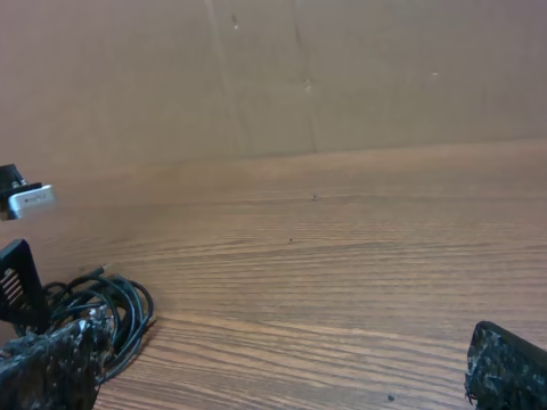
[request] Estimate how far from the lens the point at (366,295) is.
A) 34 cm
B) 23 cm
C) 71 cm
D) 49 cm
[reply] A)
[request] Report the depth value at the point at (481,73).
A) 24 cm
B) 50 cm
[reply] B)
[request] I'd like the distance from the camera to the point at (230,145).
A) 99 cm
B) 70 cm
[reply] B)
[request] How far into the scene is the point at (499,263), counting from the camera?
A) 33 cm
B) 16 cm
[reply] A)
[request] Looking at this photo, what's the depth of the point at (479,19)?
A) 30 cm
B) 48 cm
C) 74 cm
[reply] B)
